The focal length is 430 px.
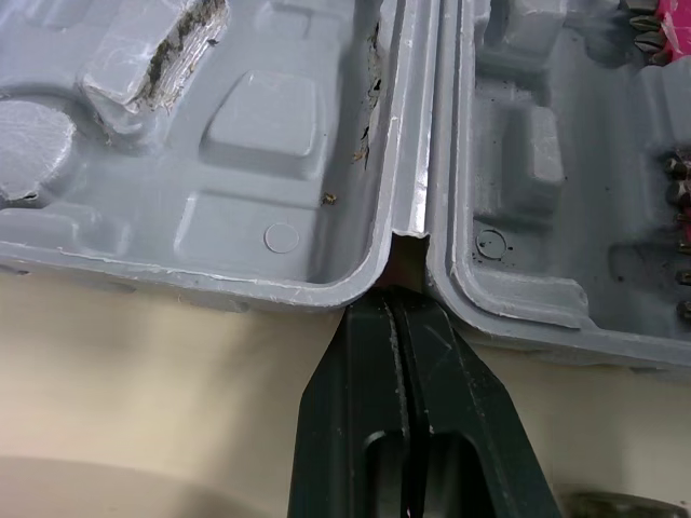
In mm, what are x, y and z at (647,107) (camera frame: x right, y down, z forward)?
(82, -42, 118)

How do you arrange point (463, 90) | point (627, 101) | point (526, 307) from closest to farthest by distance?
point (526, 307) → point (463, 90) → point (627, 101)

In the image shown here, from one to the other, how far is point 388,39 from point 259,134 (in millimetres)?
43

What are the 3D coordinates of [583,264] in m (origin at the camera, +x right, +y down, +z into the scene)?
(0.057, 0.001, 0.104)

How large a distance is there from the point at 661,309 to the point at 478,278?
2.04 inches

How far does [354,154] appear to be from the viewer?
103 mm

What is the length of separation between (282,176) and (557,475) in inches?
3.49

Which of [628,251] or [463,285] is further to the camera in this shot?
[628,251]

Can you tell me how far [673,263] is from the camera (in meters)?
0.105

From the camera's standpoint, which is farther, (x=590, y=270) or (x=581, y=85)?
(x=581, y=85)

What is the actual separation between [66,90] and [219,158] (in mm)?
39

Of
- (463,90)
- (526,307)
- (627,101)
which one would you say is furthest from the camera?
(627,101)

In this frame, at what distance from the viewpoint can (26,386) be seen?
0.084 metres

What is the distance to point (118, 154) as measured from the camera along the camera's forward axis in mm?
100

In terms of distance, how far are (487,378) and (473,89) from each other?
7.0 centimetres

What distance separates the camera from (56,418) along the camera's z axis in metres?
0.082

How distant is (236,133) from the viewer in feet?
0.331

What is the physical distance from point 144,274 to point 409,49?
8.0 centimetres

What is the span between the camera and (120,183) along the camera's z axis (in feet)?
0.319

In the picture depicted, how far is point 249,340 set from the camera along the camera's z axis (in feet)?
0.302

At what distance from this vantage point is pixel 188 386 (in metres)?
0.087

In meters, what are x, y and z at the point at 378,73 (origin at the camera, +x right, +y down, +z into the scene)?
(0.007, -0.048, 0.110)
